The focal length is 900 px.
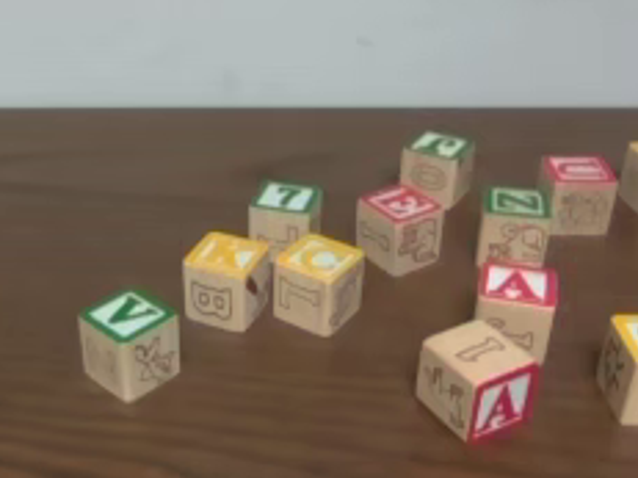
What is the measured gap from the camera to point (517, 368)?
34.1cm

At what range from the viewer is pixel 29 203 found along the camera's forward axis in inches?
19.57

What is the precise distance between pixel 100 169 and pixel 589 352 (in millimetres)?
291

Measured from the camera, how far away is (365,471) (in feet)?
1.10

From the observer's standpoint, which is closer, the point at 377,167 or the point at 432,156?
the point at 432,156

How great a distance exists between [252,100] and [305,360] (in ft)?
0.91

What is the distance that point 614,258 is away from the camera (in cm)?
46.6

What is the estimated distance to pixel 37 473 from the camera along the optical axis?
0.32m

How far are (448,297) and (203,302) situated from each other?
11.4cm

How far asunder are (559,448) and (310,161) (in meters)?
0.25

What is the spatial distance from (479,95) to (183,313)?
0.990 ft

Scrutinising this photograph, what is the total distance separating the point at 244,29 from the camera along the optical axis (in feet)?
1.96

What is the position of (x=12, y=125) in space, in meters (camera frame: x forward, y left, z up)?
(0.590, 0.210, 0.078)

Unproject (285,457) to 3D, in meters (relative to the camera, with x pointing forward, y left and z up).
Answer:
(0.336, 0.013, -0.081)

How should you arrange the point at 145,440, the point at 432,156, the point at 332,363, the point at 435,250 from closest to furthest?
the point at 145,440
the point at 332,363
the point at 435,250
the point at 432,156

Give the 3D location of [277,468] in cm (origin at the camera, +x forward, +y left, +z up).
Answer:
(33.2, 1.6, -8.4)

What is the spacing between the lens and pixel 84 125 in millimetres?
592

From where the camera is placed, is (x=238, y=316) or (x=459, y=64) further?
(x=459, y=64)

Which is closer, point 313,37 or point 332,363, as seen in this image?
point 332,363

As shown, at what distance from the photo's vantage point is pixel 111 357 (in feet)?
1.14

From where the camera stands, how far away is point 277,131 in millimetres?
587

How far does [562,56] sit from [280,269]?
12.05 inches

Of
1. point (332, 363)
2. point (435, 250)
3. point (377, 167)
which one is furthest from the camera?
point (377, 167)
